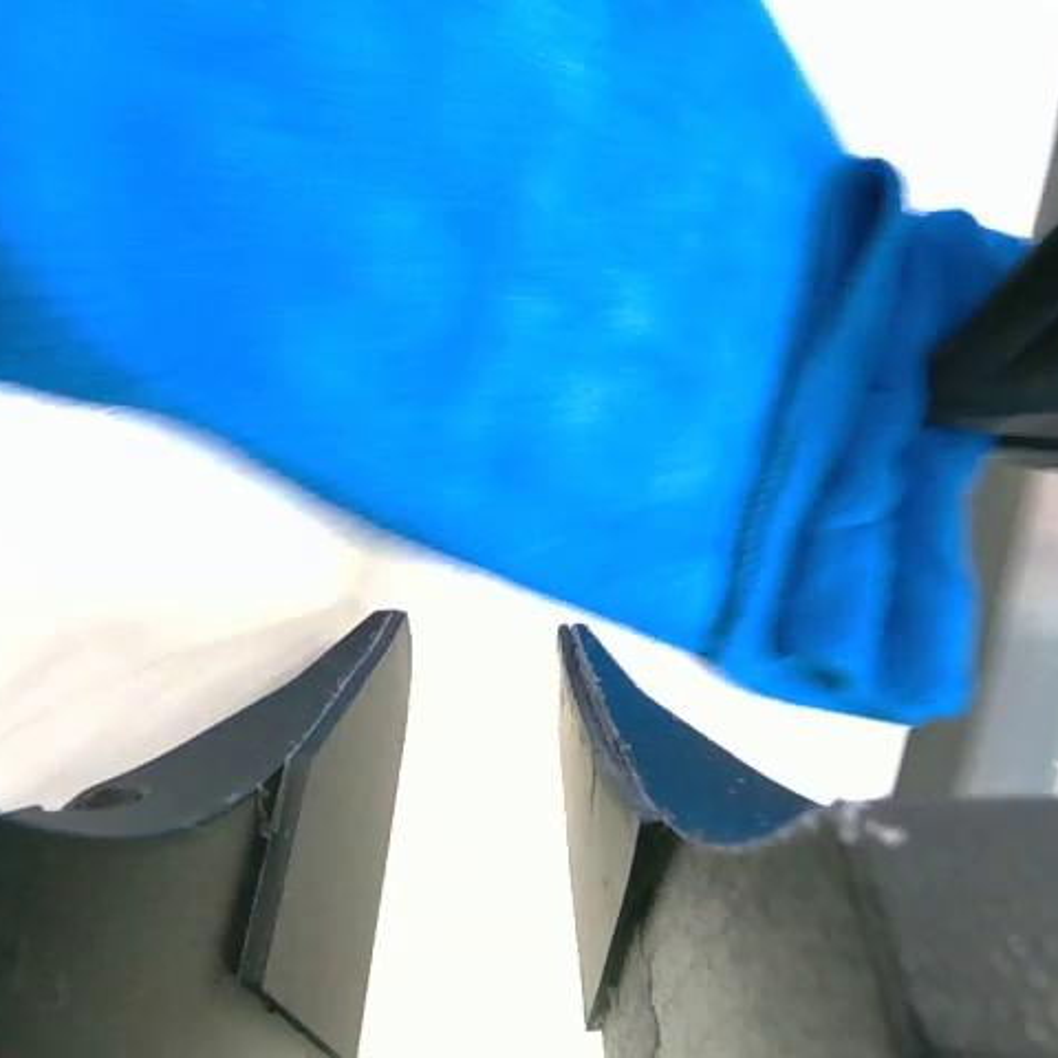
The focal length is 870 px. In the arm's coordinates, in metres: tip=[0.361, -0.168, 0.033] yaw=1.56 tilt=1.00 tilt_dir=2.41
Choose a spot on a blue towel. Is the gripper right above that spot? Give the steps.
Blue towel: pixel (468, 309)
Going straight down, the gripper lands at: (405, 614)
Error right in the picture: about 0.016 m
Error up in the picture: about 0.057 m
Picture right, in the arm's axes = (cos(yaw), sin(yaw)) = (cos(1.56), sin(1.56)) = (0.011, 1.000)
Picture up, in the arm's axes = (-sin(yaw), cos(yaw)) = (-1.000, 0.011)
Move = error right * picture right + error up * picture up = 0.016 * (0.011, 1.000) + 0.057 * (-1.000, 0.011) = (-0.057, 0.017) m
New position = tip + move = (0.361, -0.168) + (-0.057, 0.017) = (0.304, -0.151) m
Distance to move = sqrt((-0.057)^2 + 0.017^2) = 0.059 m
Lined up (within 0.02 m)? 0.059 >= 0.02, so no
